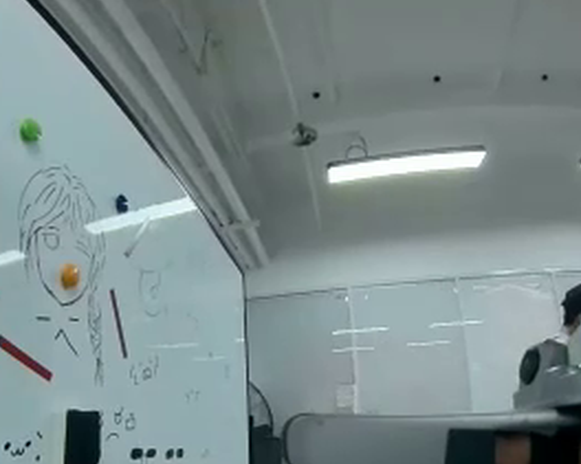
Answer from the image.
Query: Is the camera more than 2 m away from point (476, 295)?
Result: Yes.
Query: Give me the range from the camera to point (458, 425).
Result: I'd say 0.10 m.
Query: Estimate depth: point (238, 97).
Result: Somewhere near 3.15 m.
Query: I'd like the distance from the camera to point (379, 293).
Result: 3.40 m.
Query: how far is it point (476, 295) to point (89, 161)
Result: They're about 3.70 m apart.
Query: What's the camera depth reading for point (201, 330)?
Result: Estimated at 0.76 m.
Query: i need the depth for point (89, 161)
Result: 0.45 m or so.
